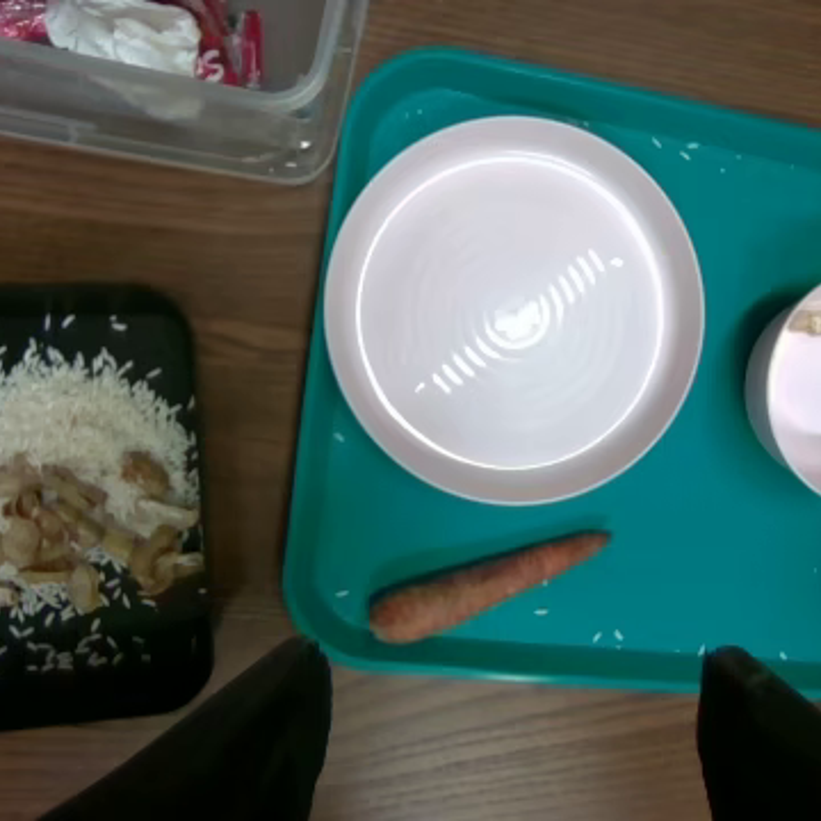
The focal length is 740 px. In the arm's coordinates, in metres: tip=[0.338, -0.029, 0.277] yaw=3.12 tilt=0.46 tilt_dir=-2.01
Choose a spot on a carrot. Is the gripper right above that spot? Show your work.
Carrot: pixel (432, 605)
Where the gripper would land: (403, 461)
Offset right in the image: about 0.013 m
Offset up in the image: about -0.069 m
Image right, in the arm's axes = (cos(yaw), sin(yaw)) = (cos(3.12), sin(3.12)) = (-1.000, 0.022)
Image up, in the arm's axes = (-sin(yaw), cos(yaw)) = (-0.022, -1.000)
Move = offset right * image right + offset up * image up = 0.013 * (-1.000, 0.022) + (-0.069) * (-0.022, -1.000) = (-0.011, 0.069) m
Target = tip + move = (0.338, -0.029) + (-0.011, 0.069) = (0.327, 0.040) m
Length of the move = sqrt((-0.011)^2 + 0.069^2) = 0.070 m
Lined up (within 0.02 m)? 0.070 >= 0.02, so no
